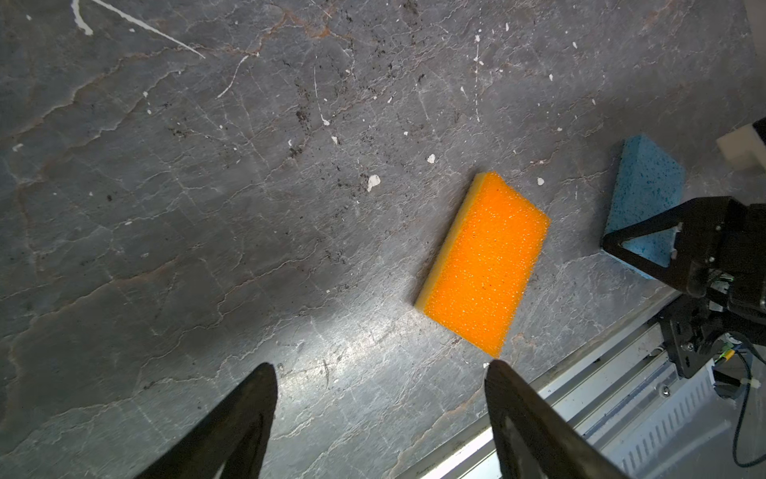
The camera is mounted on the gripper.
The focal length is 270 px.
Question: The blue sponge near (650, 177) is not as close as the rectangular orange foam sponge near (469, 298) to which side edge of the photo, left or right?
Options: right | left
Answer: left

Question: Picture this frame reflected across its horizontal center line. On which side of the rectangular orange foam sponge near (469, 298), right or left, does the blue sponge near (650, 177) land?
Options: right | left
Answer: right

